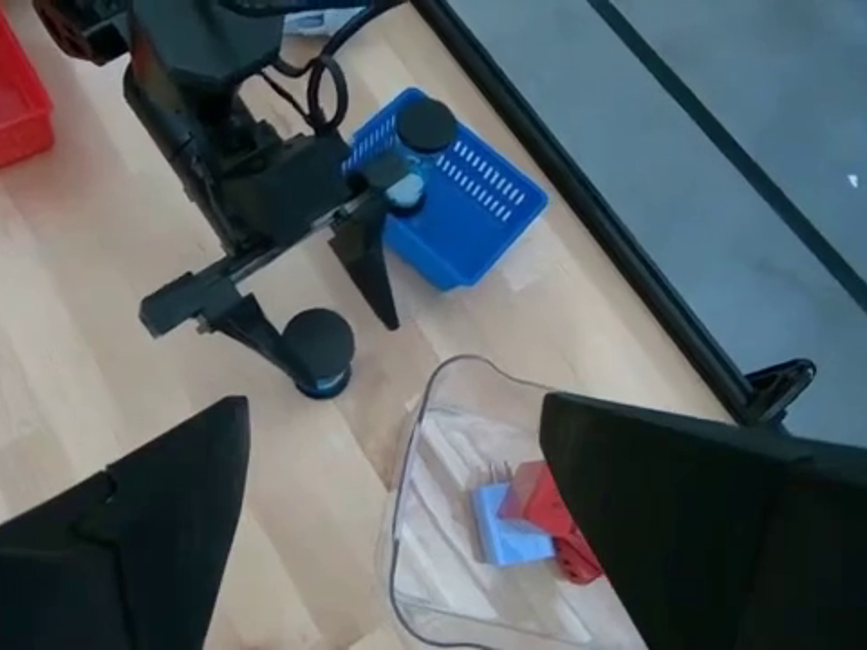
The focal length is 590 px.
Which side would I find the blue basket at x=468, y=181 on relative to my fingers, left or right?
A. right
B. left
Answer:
A. right
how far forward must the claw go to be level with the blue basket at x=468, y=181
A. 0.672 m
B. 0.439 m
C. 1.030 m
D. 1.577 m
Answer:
B. 0.439 m
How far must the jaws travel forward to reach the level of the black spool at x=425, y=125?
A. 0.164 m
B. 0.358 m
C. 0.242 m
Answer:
B. 0.358 m
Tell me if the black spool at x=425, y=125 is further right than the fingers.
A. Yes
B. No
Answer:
A. Yes
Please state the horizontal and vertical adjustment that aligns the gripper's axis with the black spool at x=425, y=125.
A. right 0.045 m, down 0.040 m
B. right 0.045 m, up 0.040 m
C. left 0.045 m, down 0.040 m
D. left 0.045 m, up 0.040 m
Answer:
B. right 0.045 m, up 0.040 m
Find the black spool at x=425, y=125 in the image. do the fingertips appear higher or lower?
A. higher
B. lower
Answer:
B. lower
